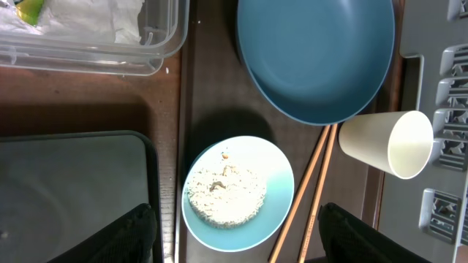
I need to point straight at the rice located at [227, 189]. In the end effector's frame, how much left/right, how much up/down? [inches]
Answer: Move the gripper 0.4 in left and 4.1 in down.
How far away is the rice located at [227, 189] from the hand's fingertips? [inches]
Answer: About 6.9 in straight-line.
